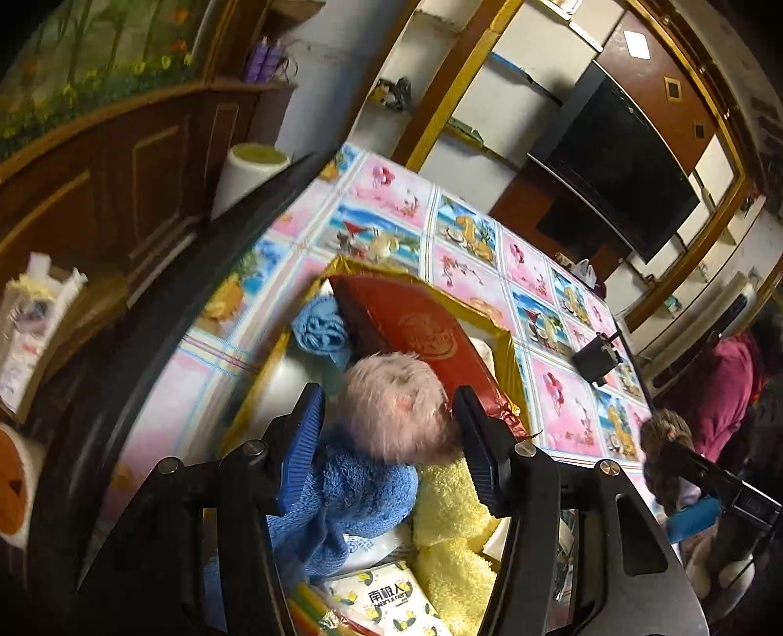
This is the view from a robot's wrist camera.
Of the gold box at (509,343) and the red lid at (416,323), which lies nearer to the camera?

Pretty sure it's the red lid.

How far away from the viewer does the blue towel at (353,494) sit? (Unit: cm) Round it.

It's about 10 centimetres away.

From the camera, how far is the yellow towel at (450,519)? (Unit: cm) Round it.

The camera is 12 centimetres from the yellow towel at (450,519).

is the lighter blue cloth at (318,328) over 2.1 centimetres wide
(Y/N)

Y.

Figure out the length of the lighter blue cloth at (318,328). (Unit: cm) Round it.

5 centimetres end to end.

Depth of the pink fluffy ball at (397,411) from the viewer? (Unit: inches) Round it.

The depth is 4 inches.

